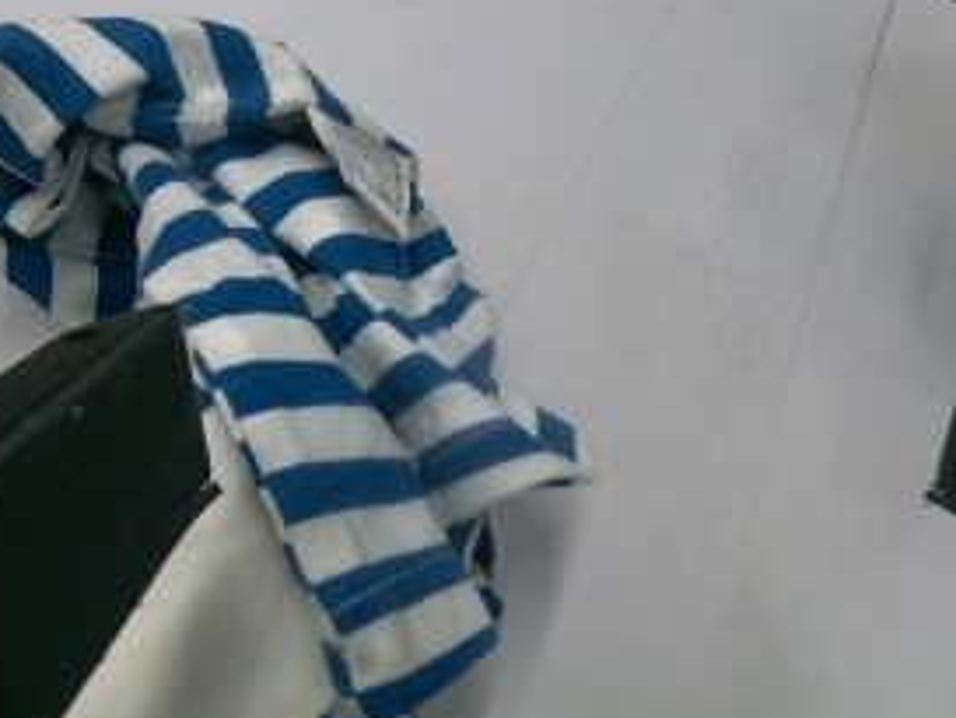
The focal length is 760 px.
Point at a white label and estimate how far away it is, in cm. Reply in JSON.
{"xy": [376, 169], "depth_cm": 17.0}
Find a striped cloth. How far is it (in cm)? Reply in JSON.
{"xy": [148, 166], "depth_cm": 15.1}
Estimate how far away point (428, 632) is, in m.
0.13
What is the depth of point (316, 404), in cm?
13.0
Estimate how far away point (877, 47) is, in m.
0.35
